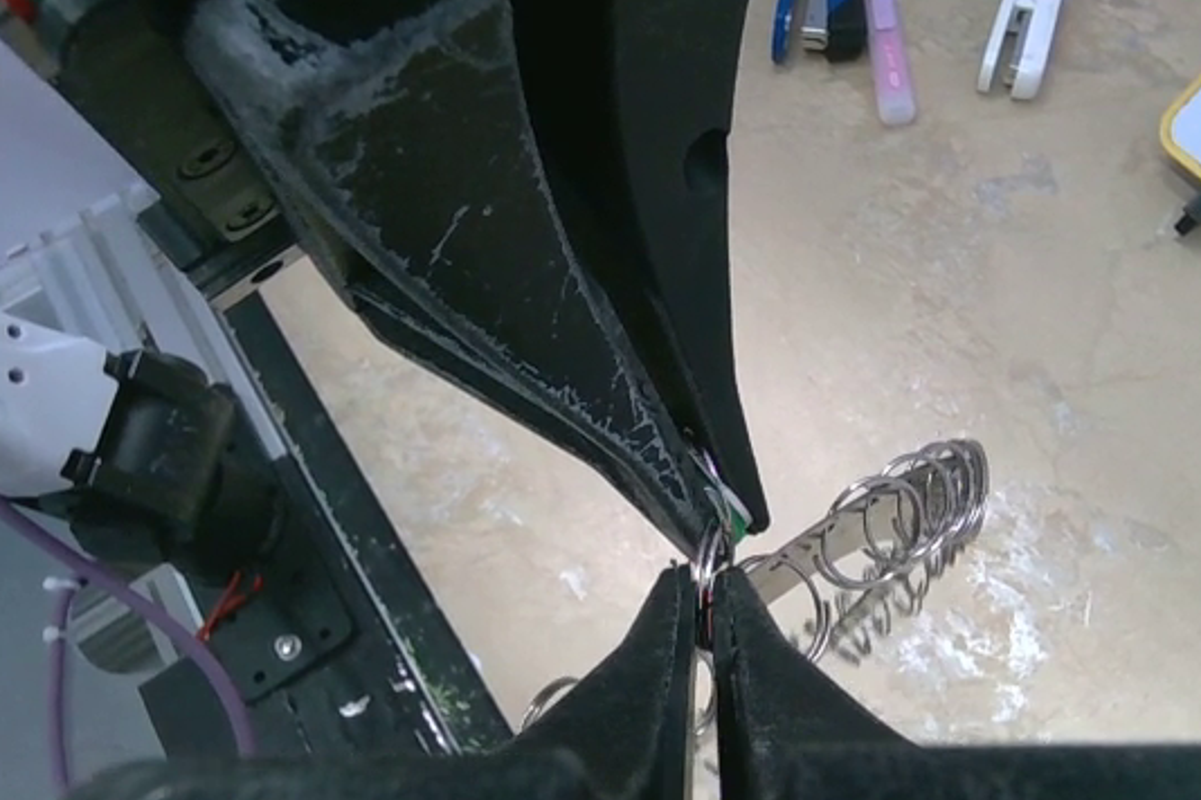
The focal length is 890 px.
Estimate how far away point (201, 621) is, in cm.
49.3
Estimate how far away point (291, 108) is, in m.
0.06
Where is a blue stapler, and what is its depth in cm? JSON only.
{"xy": [833, 28], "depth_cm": 60.5}
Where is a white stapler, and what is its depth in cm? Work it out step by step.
Pixel: (1022, 37)
Endpoints: (994, 23), (1051, 37)
Span in the image = sqrt((1051 - 994)**2 + (37 - 23)**2) = 59 px
Actual span ~ 3.8 cm
Distance = focal length * actual span / span in the image = 890 * 3.8 / 59 = 57.3 cm
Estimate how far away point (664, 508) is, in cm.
14.6
